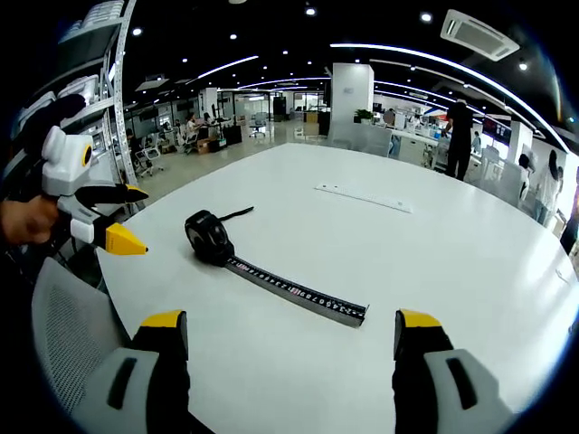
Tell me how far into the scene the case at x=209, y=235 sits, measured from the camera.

0.9 ft.

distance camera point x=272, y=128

17.9 ft.

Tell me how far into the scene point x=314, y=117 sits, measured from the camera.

18.1 ft.

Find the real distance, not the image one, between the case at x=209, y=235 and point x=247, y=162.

2.0 ft.

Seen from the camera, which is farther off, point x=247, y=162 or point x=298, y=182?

Point x=247, y=162.

